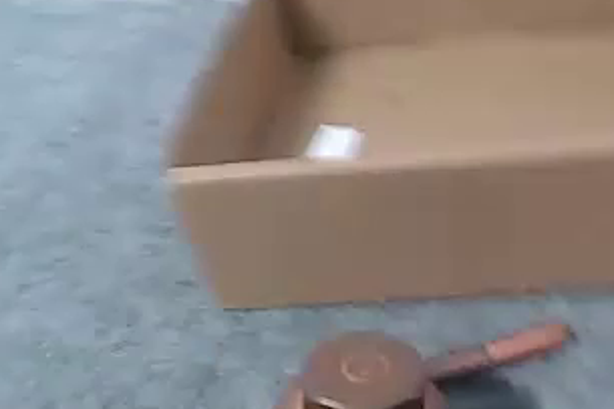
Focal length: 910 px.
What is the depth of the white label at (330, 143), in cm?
43.8
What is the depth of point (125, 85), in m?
0.486
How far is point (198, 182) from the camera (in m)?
0.304
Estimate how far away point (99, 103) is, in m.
0.476
